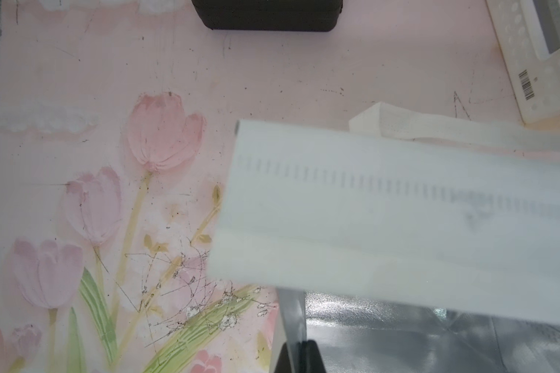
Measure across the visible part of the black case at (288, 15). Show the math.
Actual size ~ 18.2 cm
Edge pixels: (199, 15), (338, 15)
Apparent size = 338 - 199 = 139 px
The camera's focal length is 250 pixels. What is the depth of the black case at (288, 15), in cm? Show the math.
Depth = focal length * actual size / apparent size = 250 * 18.2 / 139 = 32.7 cm
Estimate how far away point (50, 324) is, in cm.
35.0
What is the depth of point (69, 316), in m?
0.350
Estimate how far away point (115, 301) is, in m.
0.349
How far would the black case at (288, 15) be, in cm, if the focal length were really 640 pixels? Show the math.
Depth = focal length * actual size / apparent size = 640 * 18.2 / 139 = 83.8 cm
